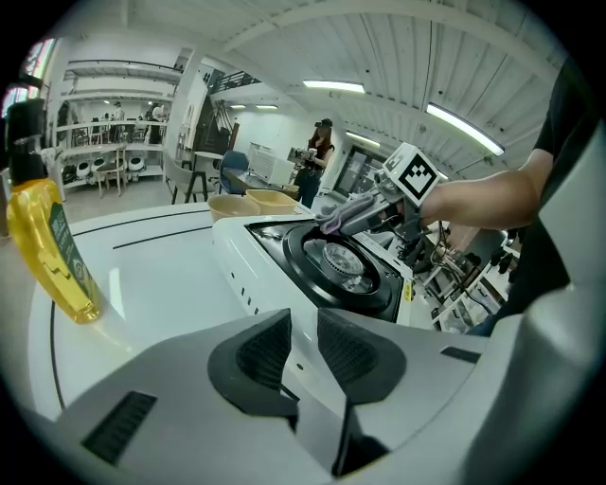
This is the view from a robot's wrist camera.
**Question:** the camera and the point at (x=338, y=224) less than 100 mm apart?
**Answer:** no

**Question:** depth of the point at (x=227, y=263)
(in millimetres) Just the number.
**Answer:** 144

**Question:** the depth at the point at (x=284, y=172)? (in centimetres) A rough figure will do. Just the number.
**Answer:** 139

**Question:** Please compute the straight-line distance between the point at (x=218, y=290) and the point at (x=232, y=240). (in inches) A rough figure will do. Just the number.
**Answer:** 4

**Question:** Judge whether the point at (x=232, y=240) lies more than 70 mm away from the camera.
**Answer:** yes

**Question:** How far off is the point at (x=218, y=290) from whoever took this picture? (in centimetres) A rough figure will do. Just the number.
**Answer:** 19

